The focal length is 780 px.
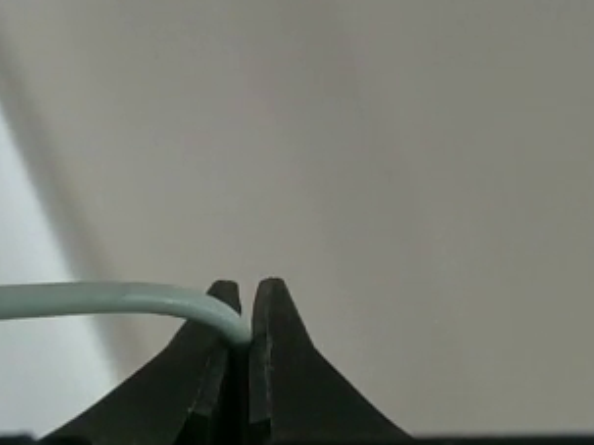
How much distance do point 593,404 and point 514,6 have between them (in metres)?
0.262

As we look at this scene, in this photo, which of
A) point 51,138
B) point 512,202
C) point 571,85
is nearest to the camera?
point 571,85

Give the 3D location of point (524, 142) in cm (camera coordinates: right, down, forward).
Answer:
(13.6, -4.8, 46.5)

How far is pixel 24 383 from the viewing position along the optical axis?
1.902 ft

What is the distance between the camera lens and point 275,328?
0.114m

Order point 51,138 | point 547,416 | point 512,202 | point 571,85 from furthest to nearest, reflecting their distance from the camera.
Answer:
point 51,138
point 547,416
point 512,202
point 571,85

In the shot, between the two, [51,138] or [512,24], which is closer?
[512,24]

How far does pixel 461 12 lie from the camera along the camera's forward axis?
0.451m

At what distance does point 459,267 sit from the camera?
513 millimetres

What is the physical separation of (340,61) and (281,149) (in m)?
0.077

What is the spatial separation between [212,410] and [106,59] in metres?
0.512

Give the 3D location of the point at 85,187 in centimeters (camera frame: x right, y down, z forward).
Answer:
(-17.0, -2.8, 61.6)

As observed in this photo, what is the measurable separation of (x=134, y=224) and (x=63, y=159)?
0.078 m

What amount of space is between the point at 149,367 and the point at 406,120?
408mm

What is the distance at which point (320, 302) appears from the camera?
22.35 inches

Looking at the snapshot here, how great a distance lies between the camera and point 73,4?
0.557 metres

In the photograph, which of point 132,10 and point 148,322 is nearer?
point 132,10

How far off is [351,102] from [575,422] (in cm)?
25.9

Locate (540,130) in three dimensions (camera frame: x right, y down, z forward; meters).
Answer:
(0.143, -0.054, 0.459)

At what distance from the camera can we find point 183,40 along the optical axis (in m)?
0.531

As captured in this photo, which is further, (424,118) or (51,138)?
(51,138)

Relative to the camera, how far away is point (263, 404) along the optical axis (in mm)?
88

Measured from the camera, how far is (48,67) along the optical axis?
0.587 m
